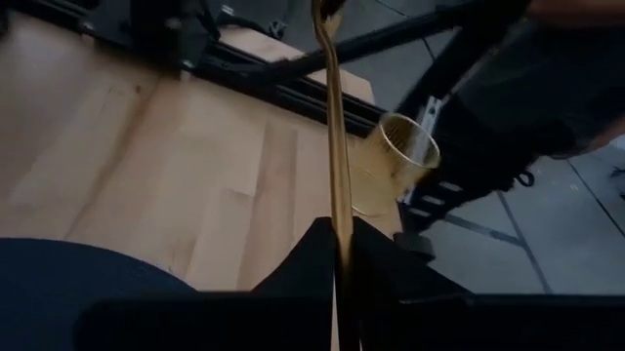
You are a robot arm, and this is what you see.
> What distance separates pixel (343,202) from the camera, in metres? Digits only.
0.098
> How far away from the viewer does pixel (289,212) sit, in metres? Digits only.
0.349
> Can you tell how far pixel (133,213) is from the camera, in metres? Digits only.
0.271
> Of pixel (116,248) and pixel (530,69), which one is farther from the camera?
pixel (530,69)
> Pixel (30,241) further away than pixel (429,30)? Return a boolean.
False
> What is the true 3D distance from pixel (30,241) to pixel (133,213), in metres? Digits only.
0.068
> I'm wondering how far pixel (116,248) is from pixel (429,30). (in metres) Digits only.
0.398
